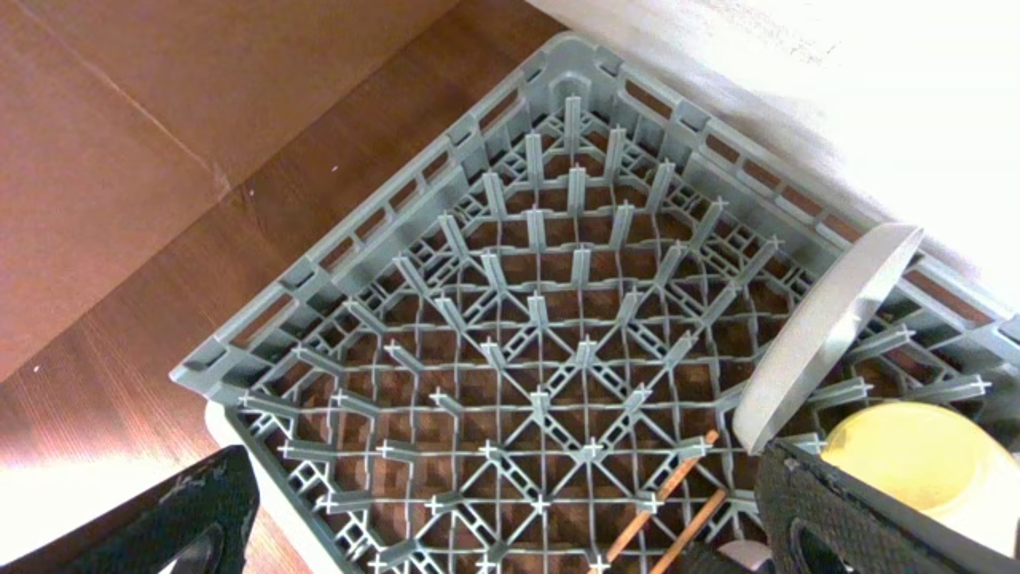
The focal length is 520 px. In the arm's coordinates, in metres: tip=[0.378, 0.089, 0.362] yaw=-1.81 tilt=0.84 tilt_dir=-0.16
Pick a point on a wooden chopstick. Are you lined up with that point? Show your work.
Wooden chopstick: pixel (717, 499)
Where the gripper would land, going straight down: (544, 487)
Gap right in the picture ~ 0.137 m
Gap up in the picture ~ -0.008 m
Picture right, in the arm's axes = (cos(yaw), sin(yaw)) = (cos(-1.81), sin(-1.81)) = (-0.237, -0.972)
Picture up, in the arm's axes = (-sin(yaw), cos(yaw)) = (0.972, -0.237)
Move = gap right * picture right + gap up * picture up = 0.137 * (-0.237, -0.972) + (-0.008) * (0.972, -0.237) = (-0.040, -0.131) m
Target = tip + move = (0.378, 0.089) + (-0.040, -0.131) = (0.338, -0.042) m
Length of the move = sqrt((-0.040)**2 + (-0.131)**2) = 0.137 m
Lined up (within 0.02 m)? 0.137 >= 0.02, so no
